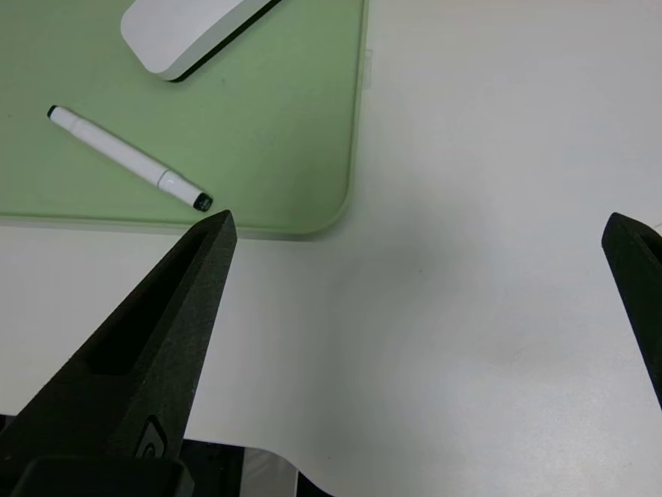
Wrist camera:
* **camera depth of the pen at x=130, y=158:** 36 centimeters
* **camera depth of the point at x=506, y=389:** 29 centimeters
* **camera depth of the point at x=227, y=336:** 34 centimeters
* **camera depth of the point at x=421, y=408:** 30 centimeters
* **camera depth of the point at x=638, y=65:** 30 centimeters
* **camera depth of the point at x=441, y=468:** 30 centimeters
